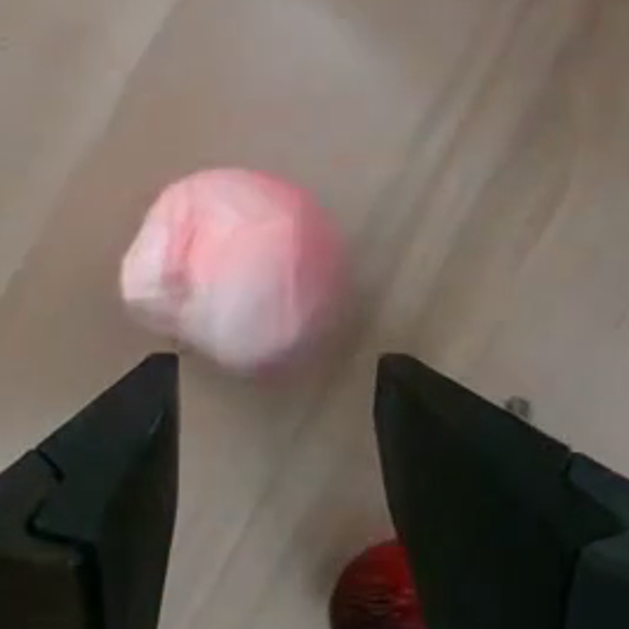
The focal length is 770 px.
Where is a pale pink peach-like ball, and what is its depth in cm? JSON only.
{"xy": [234, 272], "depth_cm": 12.3}
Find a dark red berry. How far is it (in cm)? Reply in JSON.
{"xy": [389, 611], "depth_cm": 12.5}
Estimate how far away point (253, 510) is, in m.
0.136
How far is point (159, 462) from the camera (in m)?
0.085
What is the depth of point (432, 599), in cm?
8.5
